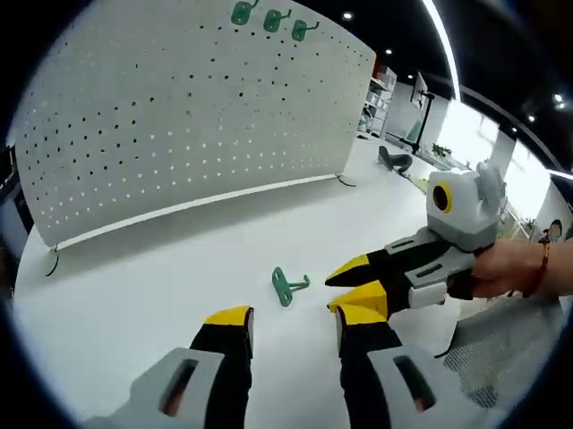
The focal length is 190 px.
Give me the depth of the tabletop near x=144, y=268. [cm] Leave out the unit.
17
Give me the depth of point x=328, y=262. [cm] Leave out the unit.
25
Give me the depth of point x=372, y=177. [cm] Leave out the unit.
57
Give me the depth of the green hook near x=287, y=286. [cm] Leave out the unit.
19
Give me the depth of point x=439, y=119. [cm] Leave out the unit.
341
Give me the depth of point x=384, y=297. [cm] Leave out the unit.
12
